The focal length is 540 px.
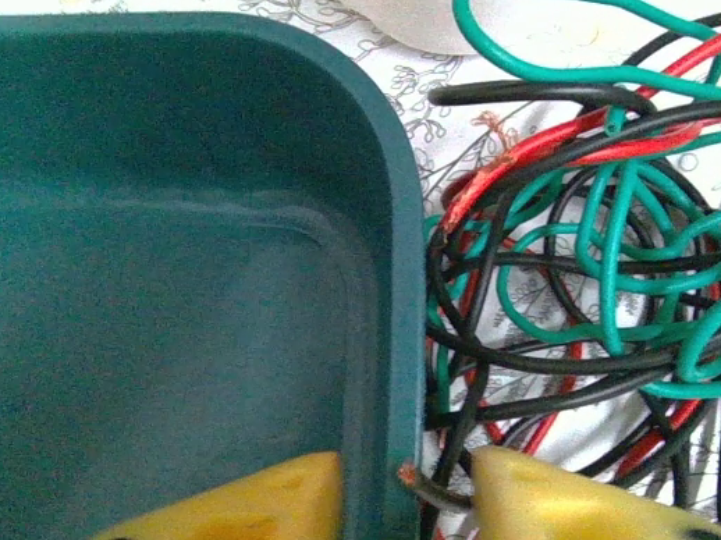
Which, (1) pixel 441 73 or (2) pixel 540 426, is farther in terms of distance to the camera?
(1) pixel 441 73

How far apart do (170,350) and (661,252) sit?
0.464 ft

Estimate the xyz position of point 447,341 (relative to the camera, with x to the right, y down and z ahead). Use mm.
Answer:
(20, 16, 121)

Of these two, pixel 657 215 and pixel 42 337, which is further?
pixel 42 337

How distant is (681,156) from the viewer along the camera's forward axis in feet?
0.53

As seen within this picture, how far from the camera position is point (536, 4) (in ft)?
0.60

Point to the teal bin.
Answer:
(377, 223)

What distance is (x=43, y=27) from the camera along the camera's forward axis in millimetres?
123

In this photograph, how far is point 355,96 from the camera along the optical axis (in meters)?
0.11

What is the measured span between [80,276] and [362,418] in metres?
0.10

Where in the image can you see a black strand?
(437, 483)

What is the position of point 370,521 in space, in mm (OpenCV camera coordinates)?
(3, 65, 140)

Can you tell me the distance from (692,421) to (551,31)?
0.427 feet

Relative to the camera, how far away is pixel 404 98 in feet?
0.59

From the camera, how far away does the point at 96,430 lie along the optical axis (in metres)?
0.16

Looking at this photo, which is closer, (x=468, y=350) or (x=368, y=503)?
(x=468, y=350)

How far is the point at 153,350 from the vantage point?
0.549ft

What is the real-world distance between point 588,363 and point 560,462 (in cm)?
4.9

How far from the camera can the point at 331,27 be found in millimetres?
192
